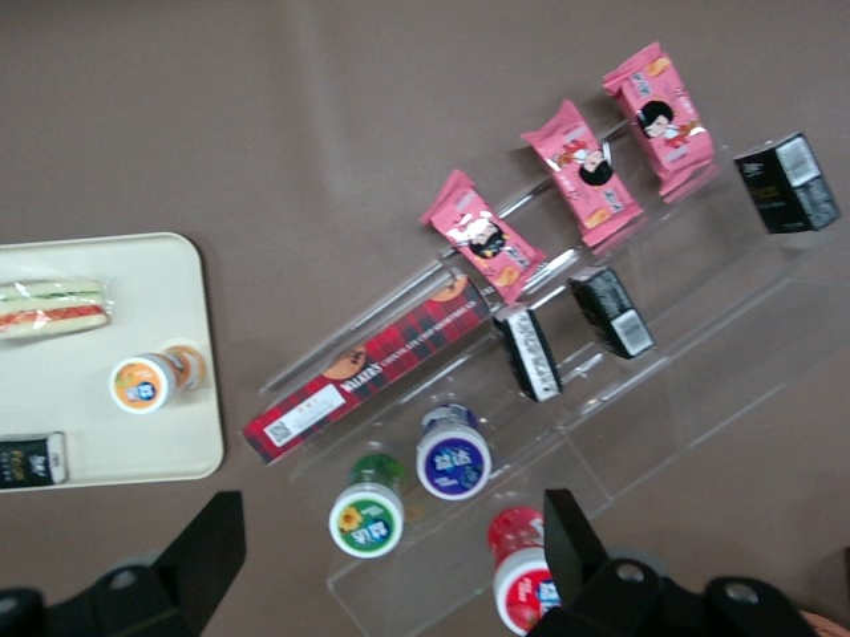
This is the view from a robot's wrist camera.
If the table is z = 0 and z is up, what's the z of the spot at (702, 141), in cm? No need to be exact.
7

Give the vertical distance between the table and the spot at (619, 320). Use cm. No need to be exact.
14

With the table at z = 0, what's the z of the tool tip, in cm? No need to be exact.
39

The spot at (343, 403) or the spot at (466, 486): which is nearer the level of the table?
spot at (343, 403)

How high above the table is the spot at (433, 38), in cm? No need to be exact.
0

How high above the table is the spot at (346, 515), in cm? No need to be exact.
17

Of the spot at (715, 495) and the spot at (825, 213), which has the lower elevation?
spot at (715, 495)

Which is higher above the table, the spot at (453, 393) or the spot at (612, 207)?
spot at (612, 207)

